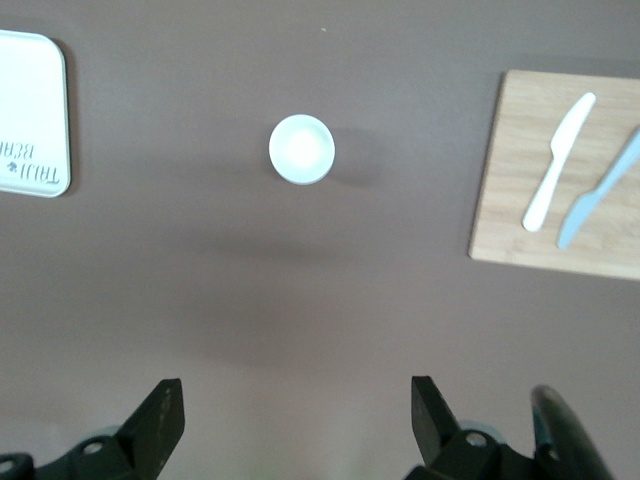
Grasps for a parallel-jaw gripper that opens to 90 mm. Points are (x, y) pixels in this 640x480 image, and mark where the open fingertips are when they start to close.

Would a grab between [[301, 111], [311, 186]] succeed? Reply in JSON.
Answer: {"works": true}

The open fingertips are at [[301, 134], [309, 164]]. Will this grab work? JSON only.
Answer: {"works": false, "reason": "too_narrow"}

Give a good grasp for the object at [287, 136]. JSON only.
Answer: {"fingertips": [[303, 111], [307, 186]]}

